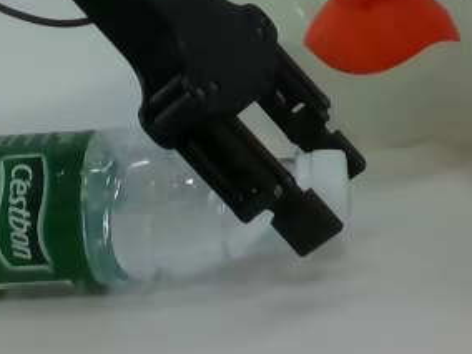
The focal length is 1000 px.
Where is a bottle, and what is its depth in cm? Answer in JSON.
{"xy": [93, 208], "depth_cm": 36.4}
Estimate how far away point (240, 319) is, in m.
0.36
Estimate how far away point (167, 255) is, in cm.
37.1
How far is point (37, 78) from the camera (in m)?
0.66
